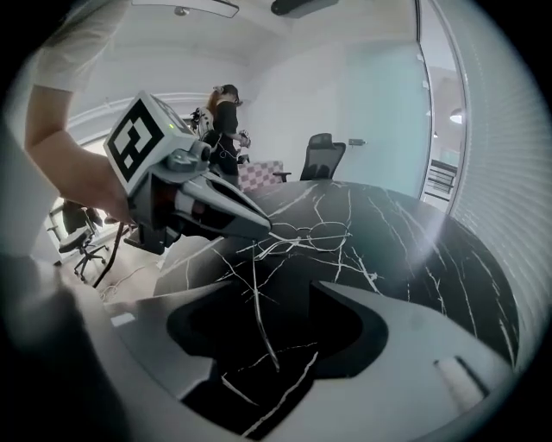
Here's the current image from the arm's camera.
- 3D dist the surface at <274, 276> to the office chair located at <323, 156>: 153 centimeters
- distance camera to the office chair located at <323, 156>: 135 centimeters
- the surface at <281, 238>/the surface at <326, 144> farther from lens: The surface at <326, 144>
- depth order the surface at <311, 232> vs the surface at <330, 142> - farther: The surface at <330, 142>
